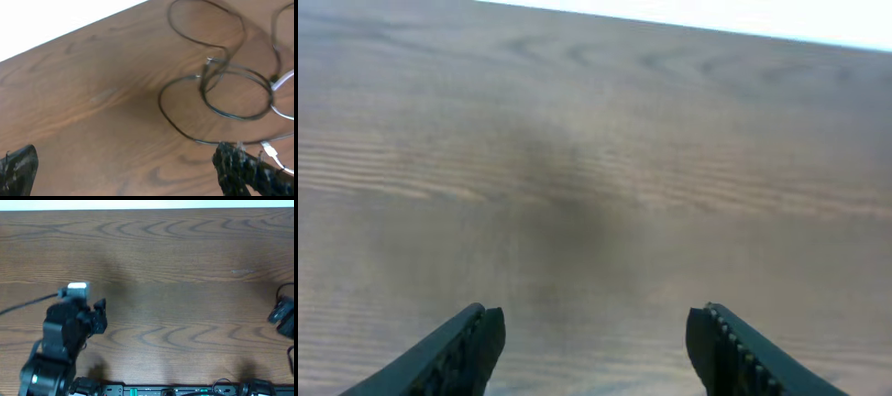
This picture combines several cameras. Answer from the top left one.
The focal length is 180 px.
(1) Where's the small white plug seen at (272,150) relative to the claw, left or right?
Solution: right
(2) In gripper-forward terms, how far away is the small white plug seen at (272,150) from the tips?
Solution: Approximately 21.3 centimetres.
